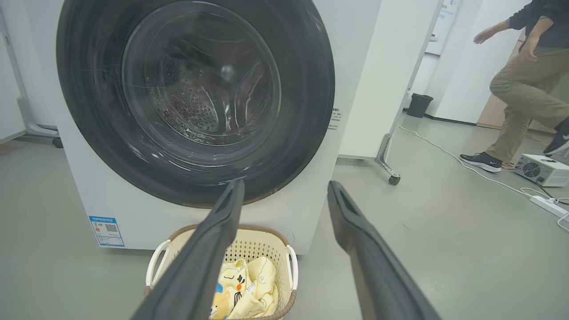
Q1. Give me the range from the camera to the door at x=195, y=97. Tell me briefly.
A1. Somewhere near 45.7 cm.

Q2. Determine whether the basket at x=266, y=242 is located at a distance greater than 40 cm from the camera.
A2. Yes

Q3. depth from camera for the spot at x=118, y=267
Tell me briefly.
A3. 55.5 cm, roughly.

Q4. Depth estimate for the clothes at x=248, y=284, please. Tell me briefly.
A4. Close to 48.1 cm.

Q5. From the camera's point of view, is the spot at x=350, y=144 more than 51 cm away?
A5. Yes

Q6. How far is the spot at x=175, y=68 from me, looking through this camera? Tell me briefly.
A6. I'd estimate 42.1 cm.

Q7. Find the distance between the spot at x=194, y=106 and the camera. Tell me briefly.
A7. I'd estimate 46.6 cm.

